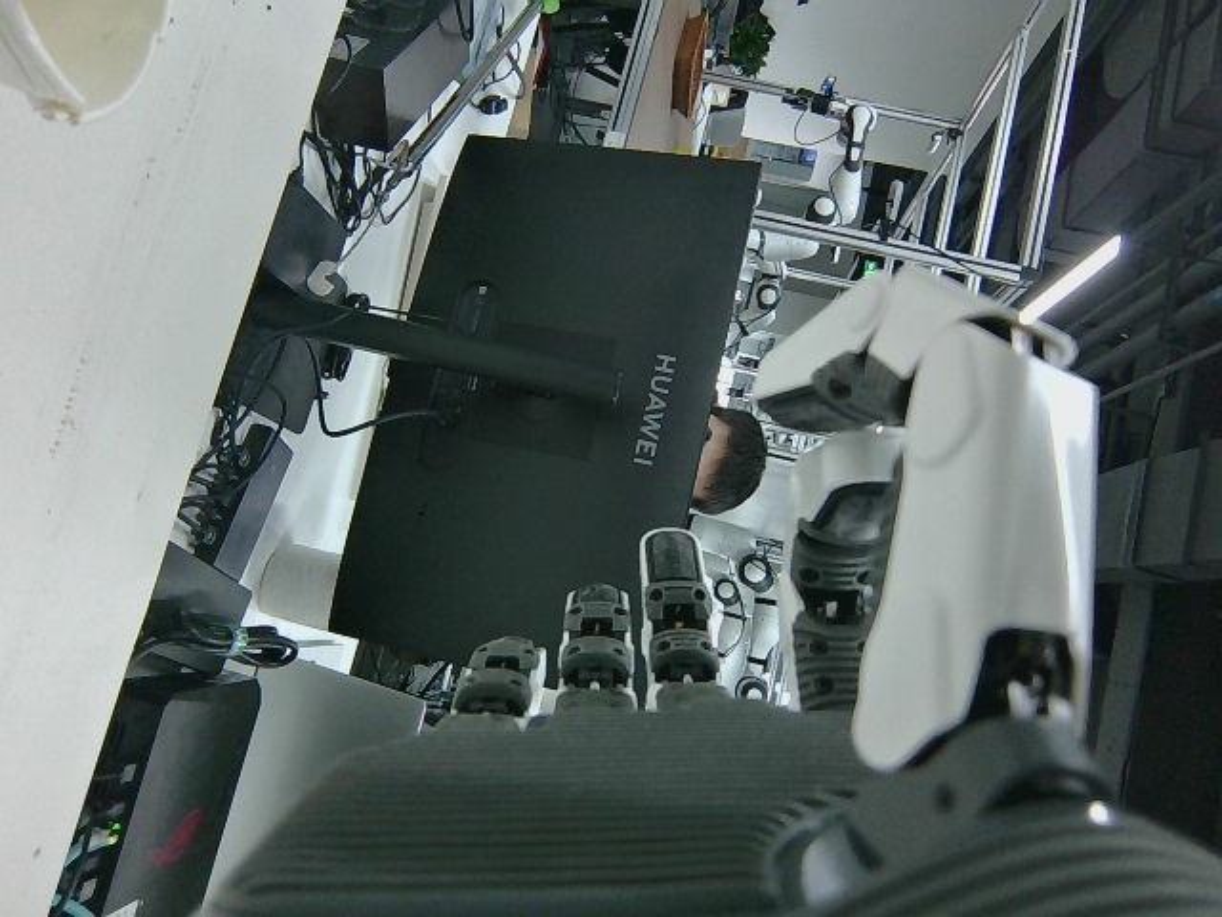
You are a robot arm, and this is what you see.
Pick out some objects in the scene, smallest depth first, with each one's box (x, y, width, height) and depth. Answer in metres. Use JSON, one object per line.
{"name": "black Huawei monitor", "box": [330, 138, 428, 525], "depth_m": 0.844}
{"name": "white paper roll", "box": [256, 543, 84, 87], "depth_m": 0.941}

